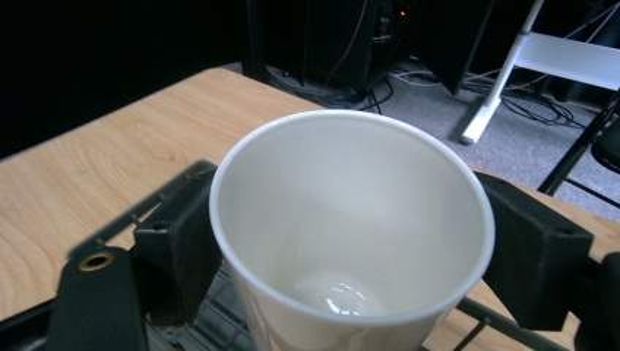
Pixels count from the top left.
<question>Looking at this photo, what's the depth of the white paper cup at pixel 351,234? Roughly is fine.</question>
<answer>Roughly 13 centimetres</answer>
<question>For this image, determine the depth of the spot at 521,313. Roughly is fine.</question>
<answer>Roughly 7 centimetres</answer>
<question>What margin of depth does the spot at 202,322 have over the spot at 528,322? Roughly is fine.</question>
<answer>Roughly 14 centimetres</answer>
<question>How much farther away does the spot at 538,111 sit than the spot at 459,201? Roughly is fine.</question>
<answer>Roughly 159 centimetres</answer>
<question>depth from camera for the spot at 328,28
Roughly is fine.</question>
<answer>Roughly 136 centimetres</answer>
<question>What's the camera depth reading for the spot at 610,142? Roughly is fine.</question>
<answer>Roughly 72 centimetres</answer>
<question>Could you tell me how far apart the white paper cup at pixel 351,234 and the spot at 328,28 really are? Roughly is fine.</question>
<answer>Roughly 140 centimetres</answer>
